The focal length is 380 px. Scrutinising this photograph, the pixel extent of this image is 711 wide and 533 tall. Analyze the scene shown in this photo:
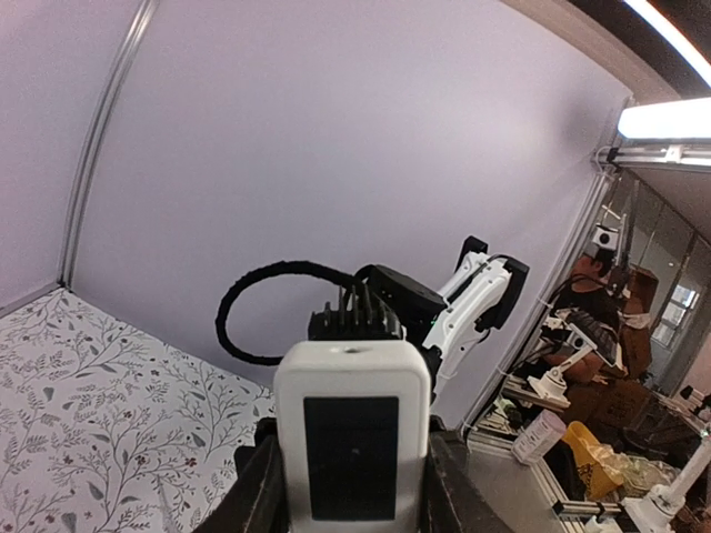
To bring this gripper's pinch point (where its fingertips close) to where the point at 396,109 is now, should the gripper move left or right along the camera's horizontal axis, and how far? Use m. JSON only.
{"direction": "right", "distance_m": 0.081}

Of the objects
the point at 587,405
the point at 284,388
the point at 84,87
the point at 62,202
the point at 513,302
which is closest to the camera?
the point at 284,388

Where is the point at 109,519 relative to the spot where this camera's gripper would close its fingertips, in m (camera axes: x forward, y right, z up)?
(0.220, -0.289, -0.255)

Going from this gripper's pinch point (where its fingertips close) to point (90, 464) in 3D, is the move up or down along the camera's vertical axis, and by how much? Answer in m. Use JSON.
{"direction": "down", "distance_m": 0.216}

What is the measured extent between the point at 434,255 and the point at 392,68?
14.64 inches

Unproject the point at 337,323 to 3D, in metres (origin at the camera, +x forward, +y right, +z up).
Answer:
(0.142, -0.006, -0.024)

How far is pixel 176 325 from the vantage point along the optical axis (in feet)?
2.493

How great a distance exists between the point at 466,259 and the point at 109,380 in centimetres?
59.0

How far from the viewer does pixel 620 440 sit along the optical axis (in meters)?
2.477

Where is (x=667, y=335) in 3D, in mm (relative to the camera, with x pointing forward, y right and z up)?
(3589, 3982, -942)

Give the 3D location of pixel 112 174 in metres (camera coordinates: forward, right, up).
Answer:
(0.683, -0.509, 0.184)

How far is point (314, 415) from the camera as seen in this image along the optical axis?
0.256ft

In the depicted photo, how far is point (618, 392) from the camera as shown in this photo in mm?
3081

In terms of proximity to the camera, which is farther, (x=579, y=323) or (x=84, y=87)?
(x=579, y=323)

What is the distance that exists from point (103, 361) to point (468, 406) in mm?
781

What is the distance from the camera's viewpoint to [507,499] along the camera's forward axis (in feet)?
2.118

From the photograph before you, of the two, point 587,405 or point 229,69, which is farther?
point 587,405

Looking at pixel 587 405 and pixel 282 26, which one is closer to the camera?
pixel 282 26

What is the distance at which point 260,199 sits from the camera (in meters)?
0.702

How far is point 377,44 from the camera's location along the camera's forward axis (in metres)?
0.635

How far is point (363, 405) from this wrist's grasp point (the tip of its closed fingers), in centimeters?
2.6

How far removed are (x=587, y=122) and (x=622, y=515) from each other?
97.6 cm

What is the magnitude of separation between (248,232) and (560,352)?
2.534 ft

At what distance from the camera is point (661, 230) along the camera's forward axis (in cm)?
335.3

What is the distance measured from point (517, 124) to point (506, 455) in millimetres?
775

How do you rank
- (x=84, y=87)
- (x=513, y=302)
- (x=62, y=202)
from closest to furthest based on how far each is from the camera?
(x=513, y=302), (x=84, y=87), (x=62, y=202)

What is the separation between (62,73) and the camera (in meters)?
0.478
